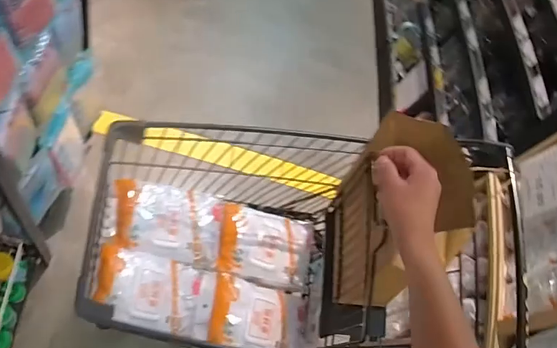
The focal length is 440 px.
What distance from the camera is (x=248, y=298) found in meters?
0.94

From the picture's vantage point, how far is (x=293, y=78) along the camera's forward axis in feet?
7.28

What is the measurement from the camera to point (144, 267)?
83.8cm

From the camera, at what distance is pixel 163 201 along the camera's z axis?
3.001 ft

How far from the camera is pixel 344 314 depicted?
0.81 metres

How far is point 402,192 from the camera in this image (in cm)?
47.7

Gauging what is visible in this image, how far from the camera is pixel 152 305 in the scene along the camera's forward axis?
81.6 centimetres
